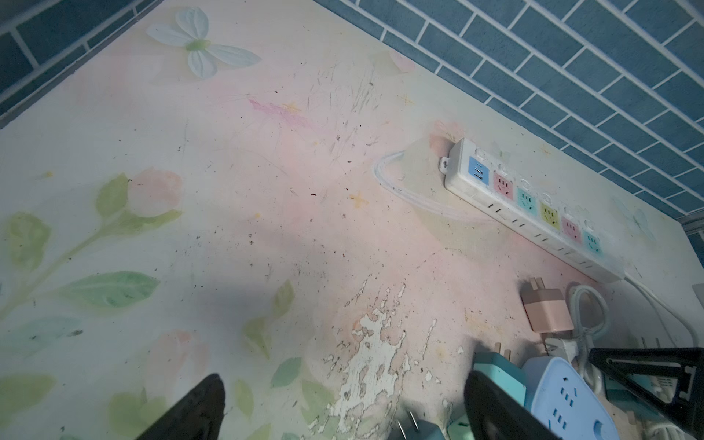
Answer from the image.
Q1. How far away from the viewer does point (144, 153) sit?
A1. 9 inches.

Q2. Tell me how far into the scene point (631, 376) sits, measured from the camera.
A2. 10 inches.

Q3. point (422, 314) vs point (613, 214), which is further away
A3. Point (613, 214).

